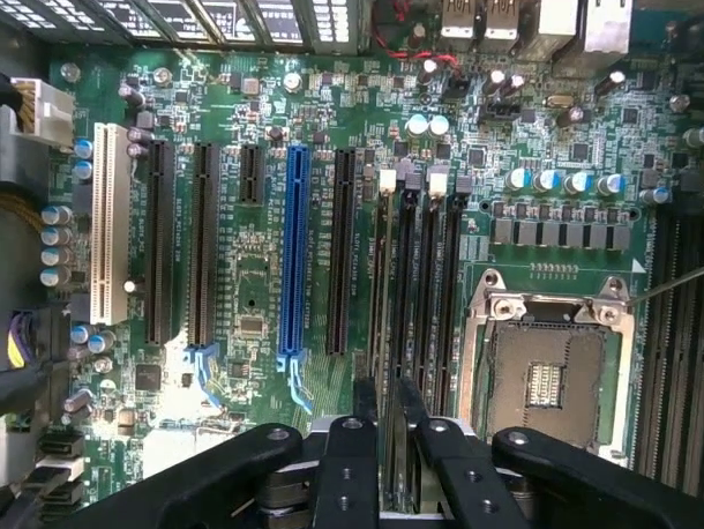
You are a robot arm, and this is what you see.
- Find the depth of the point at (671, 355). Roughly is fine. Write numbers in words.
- Twenty centimetres.
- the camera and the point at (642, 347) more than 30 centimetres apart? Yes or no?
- No.
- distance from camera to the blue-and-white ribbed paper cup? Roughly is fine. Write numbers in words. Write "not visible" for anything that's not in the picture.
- not visible
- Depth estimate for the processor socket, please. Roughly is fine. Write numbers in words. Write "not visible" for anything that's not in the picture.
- Twenty centimetres.
